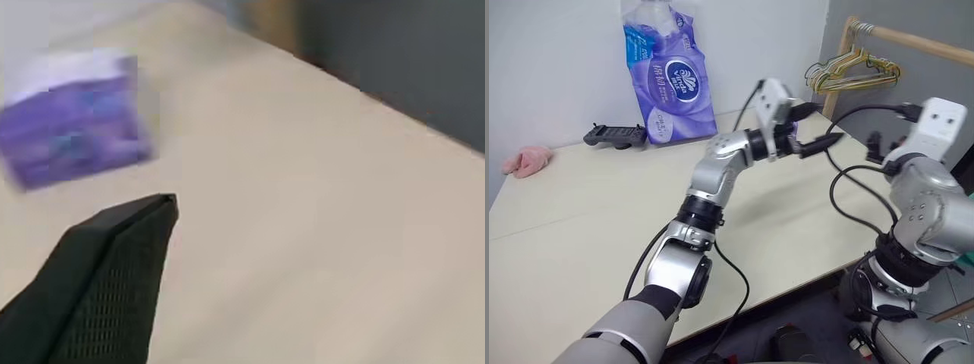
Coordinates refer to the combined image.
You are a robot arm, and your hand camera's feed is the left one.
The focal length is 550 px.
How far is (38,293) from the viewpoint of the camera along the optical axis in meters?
0.07

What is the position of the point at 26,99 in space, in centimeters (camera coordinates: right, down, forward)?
(-17.9, -7.0, 48.0)

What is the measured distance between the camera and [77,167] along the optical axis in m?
0.48

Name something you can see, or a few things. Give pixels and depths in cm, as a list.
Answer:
- small purple tissue packet (70, 122): 45.7 cm

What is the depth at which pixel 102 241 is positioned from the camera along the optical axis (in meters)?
0.08

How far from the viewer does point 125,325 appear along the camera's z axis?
0.08 m

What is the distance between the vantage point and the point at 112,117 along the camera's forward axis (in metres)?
0.46

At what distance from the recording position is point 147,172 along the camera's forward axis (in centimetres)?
48.1

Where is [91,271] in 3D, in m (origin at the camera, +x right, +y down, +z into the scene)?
(-0.019, 0.011, 0.074)

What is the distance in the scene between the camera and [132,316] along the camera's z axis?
84mm

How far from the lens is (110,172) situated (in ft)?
1.61

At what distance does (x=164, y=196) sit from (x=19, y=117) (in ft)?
1.32
